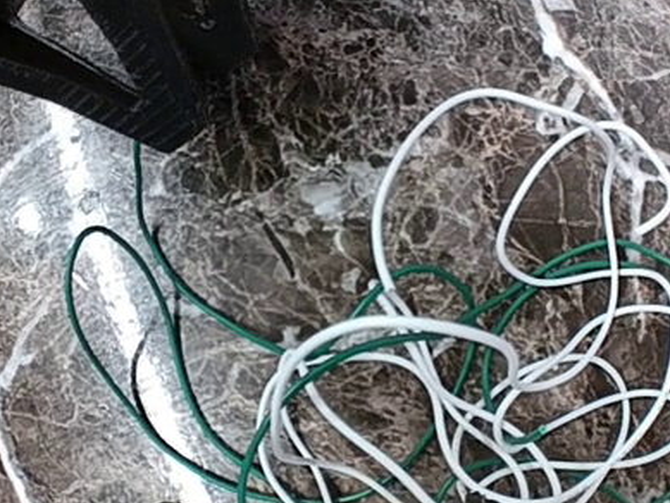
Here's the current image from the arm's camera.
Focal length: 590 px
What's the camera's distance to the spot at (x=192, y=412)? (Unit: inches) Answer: 6.4
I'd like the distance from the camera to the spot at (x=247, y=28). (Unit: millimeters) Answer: 158
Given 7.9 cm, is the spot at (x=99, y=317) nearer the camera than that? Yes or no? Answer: No.
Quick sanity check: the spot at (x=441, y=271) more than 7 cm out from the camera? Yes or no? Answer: Yes.
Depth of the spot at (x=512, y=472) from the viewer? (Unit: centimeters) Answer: 13.5
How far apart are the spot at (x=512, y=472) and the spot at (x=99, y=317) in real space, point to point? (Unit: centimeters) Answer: 12.6
